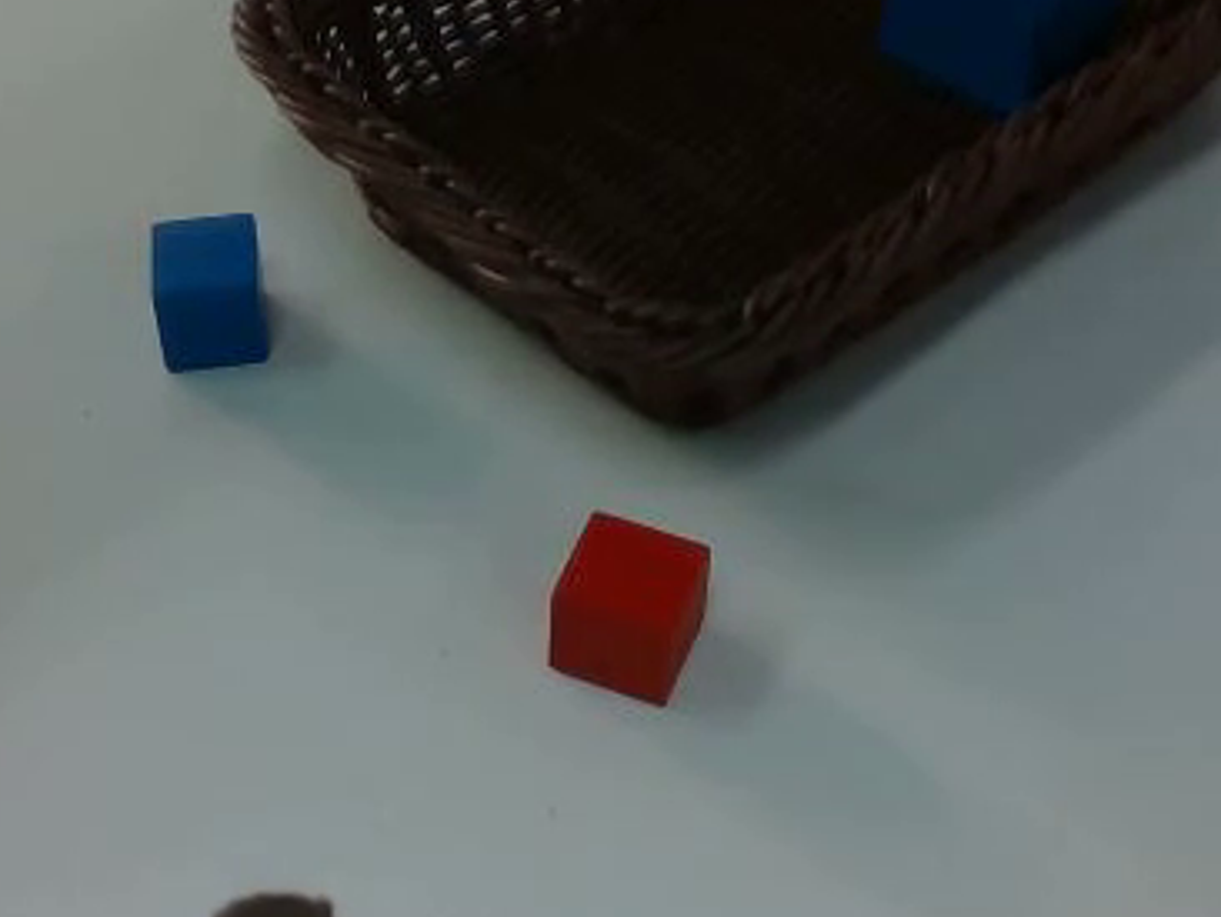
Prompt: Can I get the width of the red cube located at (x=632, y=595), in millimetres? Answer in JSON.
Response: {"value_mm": 32}

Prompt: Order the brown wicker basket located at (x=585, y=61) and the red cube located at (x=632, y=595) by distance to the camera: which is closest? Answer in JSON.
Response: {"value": "red cube"}

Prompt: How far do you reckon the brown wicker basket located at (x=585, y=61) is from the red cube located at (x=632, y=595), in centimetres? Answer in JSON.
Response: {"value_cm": 21.6}

